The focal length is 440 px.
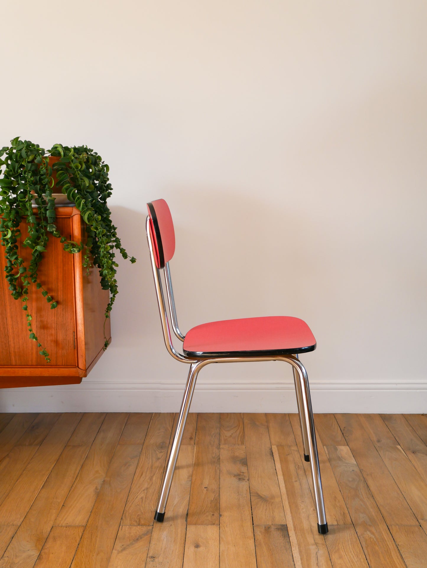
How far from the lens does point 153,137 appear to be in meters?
1.76

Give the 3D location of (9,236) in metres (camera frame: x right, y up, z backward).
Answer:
(-0.62, 0.15, -1.34)

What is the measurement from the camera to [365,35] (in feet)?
5.50

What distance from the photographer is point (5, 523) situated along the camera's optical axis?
4.03 ft

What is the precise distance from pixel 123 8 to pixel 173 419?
1645 millimetres

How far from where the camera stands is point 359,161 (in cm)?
176

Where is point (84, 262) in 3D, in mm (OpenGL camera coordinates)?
(-419, 70, -1433)

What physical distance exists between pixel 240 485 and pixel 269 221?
100 centimetres

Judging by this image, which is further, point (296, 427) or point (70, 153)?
point (296, 427)

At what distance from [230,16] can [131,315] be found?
125 centimetres

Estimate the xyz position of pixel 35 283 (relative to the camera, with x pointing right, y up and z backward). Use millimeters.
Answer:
(-576, 1, -1425)

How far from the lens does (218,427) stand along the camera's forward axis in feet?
5.85

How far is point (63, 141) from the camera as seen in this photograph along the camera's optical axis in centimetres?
177

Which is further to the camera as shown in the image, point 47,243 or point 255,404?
point 255,404

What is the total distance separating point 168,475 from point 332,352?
0.94 meters

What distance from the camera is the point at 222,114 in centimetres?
174

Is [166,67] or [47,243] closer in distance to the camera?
[47,243]

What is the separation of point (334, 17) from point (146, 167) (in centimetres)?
92

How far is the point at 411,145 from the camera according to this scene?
5.73 ft

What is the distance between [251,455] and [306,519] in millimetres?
352

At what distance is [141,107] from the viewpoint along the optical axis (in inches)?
68.7
